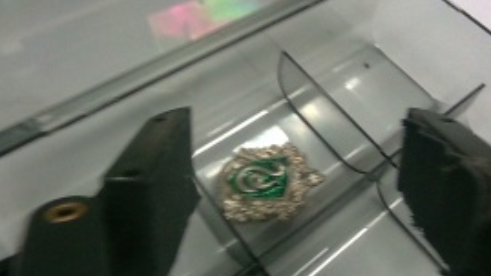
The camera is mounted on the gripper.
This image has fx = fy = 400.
**Numbering them 1 and 2 from the left in this photo, which gets number 1, the lid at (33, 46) or the green brooch?**
the lid

**Suppose two copies of the lid slid sideways at the same speed in opposite directions. Which way, left or right, is the one that exits the photo last going?**
right

**If you pan a magnifier upward starting at the photo's bottom edge, which of the lid or the green brooch does it pass over first?**
the green brooch

